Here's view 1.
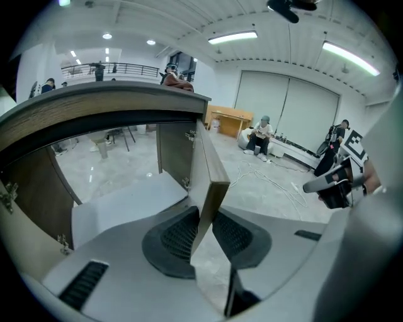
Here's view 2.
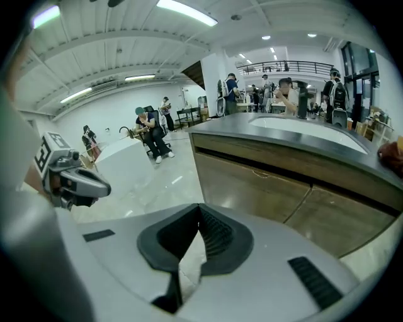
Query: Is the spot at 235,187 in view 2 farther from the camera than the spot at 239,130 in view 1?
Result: no
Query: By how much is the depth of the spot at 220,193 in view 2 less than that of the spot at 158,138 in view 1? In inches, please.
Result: 12.5 inches
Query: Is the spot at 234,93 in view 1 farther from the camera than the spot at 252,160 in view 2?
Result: yes
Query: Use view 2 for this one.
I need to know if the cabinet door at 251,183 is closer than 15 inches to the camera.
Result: yes
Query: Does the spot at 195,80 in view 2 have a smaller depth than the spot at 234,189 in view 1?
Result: no
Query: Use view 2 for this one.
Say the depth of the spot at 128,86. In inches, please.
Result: approx. 115.7 inches
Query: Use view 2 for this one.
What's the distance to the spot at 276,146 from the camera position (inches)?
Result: approx. 6.4 inches
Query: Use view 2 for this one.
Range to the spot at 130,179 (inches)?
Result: approx. 50.9 inches
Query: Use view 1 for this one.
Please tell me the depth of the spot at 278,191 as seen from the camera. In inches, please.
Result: approx. 42.7 inches
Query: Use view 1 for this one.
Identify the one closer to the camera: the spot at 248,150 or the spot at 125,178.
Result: the spot at 125,178
